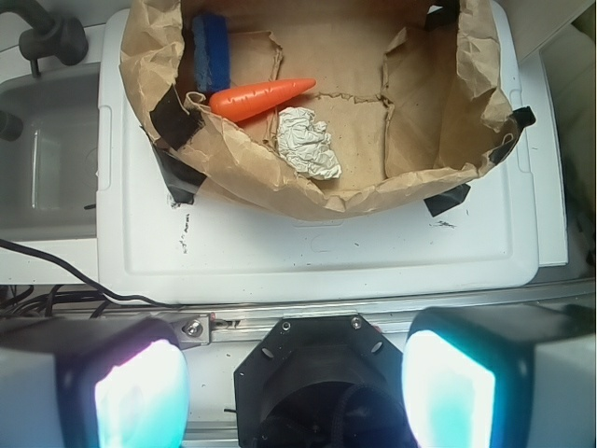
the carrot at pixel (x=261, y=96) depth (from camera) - 26 centimeters
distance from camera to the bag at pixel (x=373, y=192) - 15 centimeters
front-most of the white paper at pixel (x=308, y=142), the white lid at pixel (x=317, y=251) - The white paper
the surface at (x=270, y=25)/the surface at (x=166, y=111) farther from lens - The surface at (x=270, y=25)
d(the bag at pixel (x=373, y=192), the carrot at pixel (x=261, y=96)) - 16 centimeters
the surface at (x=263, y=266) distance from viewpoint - 28 centimeters
